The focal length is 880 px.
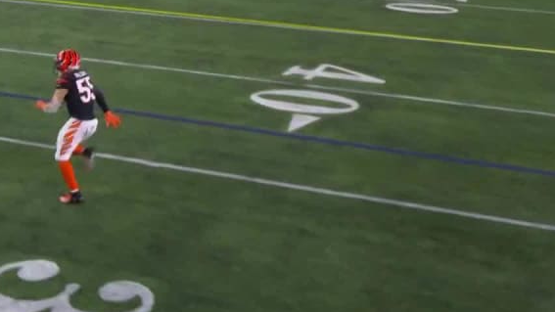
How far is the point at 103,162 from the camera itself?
9514mm

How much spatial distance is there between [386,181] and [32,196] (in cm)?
360

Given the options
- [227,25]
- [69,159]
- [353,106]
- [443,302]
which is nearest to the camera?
[443,302]

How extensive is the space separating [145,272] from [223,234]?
0.96 m

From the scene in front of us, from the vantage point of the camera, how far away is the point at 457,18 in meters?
16.7

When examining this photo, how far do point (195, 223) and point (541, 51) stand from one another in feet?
28.0

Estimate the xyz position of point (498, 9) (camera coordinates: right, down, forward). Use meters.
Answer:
(4.38, -2.92, 17.60)

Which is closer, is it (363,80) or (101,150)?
(101,150)

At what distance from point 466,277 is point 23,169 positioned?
473cm

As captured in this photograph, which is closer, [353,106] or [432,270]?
[432,270]

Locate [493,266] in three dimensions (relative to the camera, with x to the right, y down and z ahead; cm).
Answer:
(180, 92, 757)

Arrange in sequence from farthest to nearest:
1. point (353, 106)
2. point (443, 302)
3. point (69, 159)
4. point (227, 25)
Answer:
point (227, 25)
point (353, 106)
point (69, 159)
point (443, 302)

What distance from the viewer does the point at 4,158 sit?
376 inches

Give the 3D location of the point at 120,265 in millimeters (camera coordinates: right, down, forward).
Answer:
(-1306, 909, 7341)

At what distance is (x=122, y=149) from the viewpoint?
32.5 feet

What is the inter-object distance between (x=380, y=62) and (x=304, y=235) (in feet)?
20.3

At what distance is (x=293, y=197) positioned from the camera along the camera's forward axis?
8788 millimetres

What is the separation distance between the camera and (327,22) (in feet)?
53.0

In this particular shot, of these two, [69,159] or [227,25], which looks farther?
[227,25]

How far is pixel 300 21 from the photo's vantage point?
1624 cm

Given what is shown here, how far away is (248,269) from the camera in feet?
24.1

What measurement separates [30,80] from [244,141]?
3856 mm

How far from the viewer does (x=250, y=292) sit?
7.00 metres
